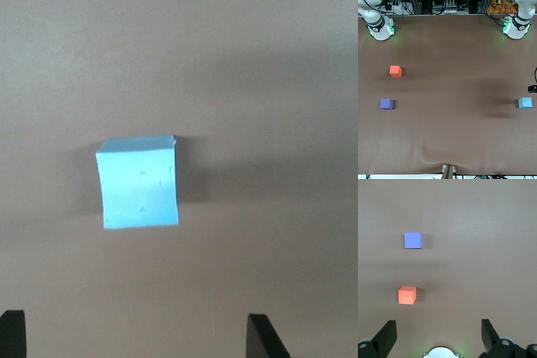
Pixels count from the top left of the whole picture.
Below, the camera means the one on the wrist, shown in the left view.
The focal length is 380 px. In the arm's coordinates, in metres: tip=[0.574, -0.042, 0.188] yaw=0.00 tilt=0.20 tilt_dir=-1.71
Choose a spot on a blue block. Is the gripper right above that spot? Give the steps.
Blue block: at (140, 184)
Spot straight below the gripper: (151, 225)
Error right in the picture ≈ -0.008 m
Error up in the picture ≈ 0.033 m
Picture right, in the arm's axes = (cos(yaw), sin(yaw)) = (cos(0.00), sin(0.00)) = (1.000, 0.000)
Picture up, in the arm's axes = (-sin(yaw), cos(yaw)) = (0.000, 1.000)
Move = error right × picture right + error up × picture up = -0.008 × (1.000, 0.000) + 0.033 × (0.000, 1.000) = (-0.008, 0.033) m
New position = tip + move = (0.574, -0.042) + (-0.008, 0.033) = (0.566, -0.009) m
Distance to move = √((-0.008)² + 0.033²) = 0.034 m
Lined up (within 0.02 m)? 0.034 ≥ 0.02, so no
